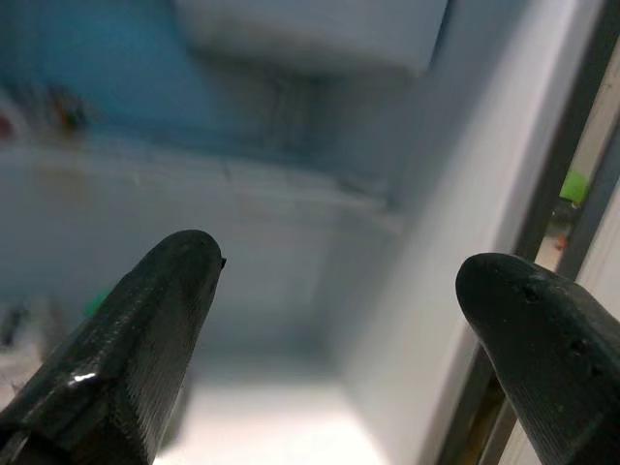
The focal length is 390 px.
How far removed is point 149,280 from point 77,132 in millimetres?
270

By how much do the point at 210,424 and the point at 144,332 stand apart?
27.4 centimetres

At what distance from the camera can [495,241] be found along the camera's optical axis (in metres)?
0.225

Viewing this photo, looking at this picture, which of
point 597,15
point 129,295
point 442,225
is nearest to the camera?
point 129,295

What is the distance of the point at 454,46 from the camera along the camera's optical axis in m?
0.268

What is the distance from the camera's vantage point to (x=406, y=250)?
294 mm

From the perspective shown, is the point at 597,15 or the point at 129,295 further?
the point at 597,15

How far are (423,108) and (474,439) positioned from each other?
0.227m

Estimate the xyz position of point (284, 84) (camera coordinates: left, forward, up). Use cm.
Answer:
(3.0, 47.5, 17.3)

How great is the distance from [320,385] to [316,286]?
99 millimetres

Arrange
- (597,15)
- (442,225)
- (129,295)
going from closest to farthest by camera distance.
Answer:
1. (129,295)
2. (597,15)
3. (442,225)

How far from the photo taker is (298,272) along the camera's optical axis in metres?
0.405

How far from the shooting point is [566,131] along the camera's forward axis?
20.2cm

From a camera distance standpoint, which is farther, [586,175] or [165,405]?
[586,175]

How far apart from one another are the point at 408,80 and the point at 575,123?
0.142 meters

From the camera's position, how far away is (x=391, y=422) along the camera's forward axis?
11.28 inches

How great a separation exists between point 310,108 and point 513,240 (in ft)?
1.091

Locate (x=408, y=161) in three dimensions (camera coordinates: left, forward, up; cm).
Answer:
(-7.7, 30.2, 5.0)

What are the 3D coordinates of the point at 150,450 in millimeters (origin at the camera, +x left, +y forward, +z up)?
(28, 68, -40)

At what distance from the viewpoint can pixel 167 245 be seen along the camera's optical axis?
8.4 centimetres

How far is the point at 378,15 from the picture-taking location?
254 millimetres

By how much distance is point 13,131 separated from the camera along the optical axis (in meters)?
0.227
